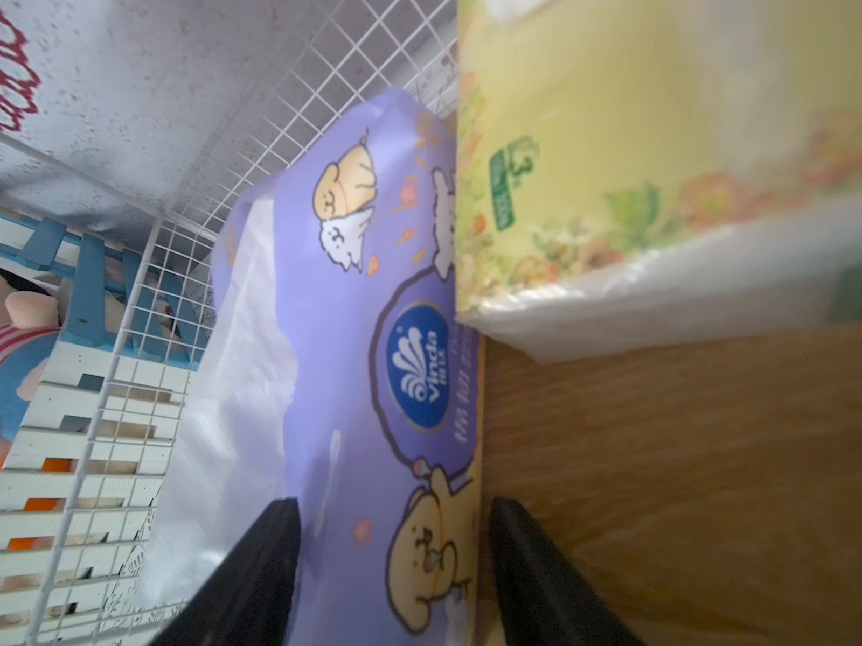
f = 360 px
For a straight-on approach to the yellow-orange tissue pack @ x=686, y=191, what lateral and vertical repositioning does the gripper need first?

For the TCP to aim directly at the yellow-orange tissue pack @ x=686, y=191, the required in-plane correction is 4.0 centimetres right and 8.0 centimetres up.

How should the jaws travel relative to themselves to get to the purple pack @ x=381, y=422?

The three-part move needed to put the fingertips on the purple pack @ x=381, y=422 is 0.3 centimetres left, 3.1 centimetres up and 0.1 centimetres forward.

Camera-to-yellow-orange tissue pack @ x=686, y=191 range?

The camera depth at the yellow-orange tissue pack @ x=686, y=191 is 5.0 centimetres.

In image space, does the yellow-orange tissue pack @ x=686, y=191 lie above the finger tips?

Yes.

